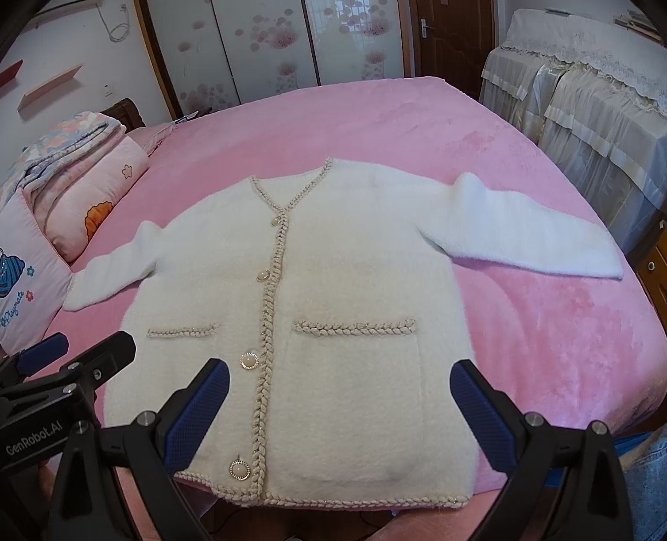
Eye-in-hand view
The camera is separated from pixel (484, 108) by 31.0 inches.
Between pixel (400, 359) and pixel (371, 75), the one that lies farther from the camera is pixel (371, 75).
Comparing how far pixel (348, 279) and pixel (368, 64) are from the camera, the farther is pixel (368, 64).
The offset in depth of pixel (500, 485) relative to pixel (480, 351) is -3.9 inches.
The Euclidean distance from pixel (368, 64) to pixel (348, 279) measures 84.0 inches.
